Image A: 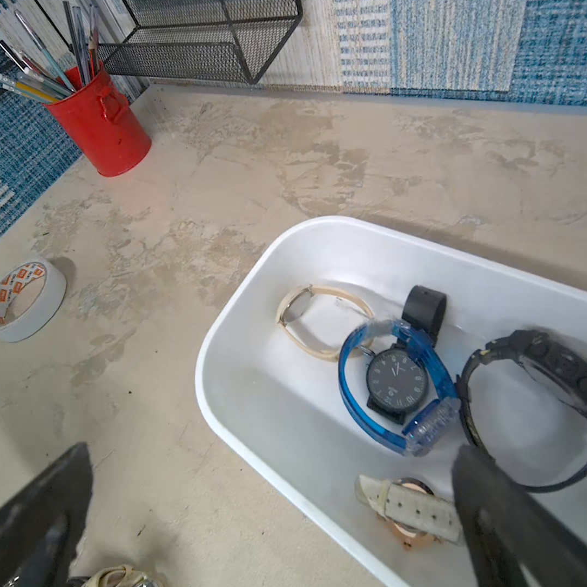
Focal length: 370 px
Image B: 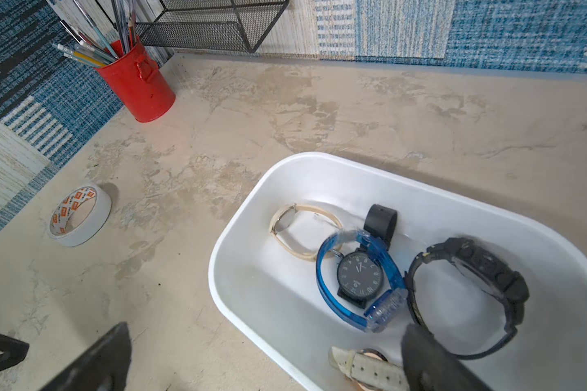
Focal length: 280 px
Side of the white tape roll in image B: left.
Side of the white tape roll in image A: left.
